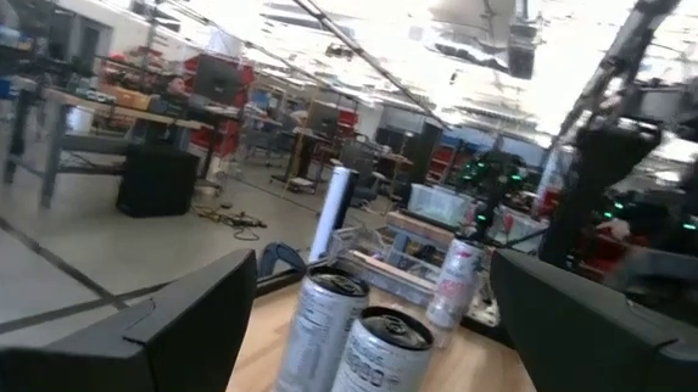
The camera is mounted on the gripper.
- the spot at <272, 147> depth beyond the spot at <340, 206>: 2.10 metres.
- 3D dist the spot at <272, 147> to the spot at <184, 27>: 1.73 metres.
- the spot at <49, 218> camera depth: 2.99 metres.
- lens-to-spot at <63, 378> distance: 0.04 metres.
